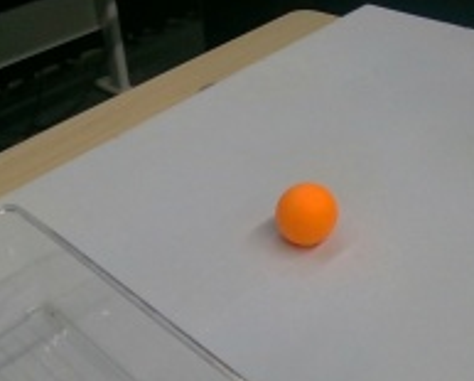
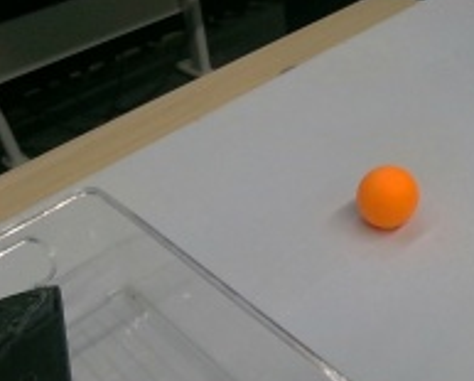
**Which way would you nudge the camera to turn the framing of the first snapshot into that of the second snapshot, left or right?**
Left.

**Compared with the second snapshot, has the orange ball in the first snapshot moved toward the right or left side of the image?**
Left.

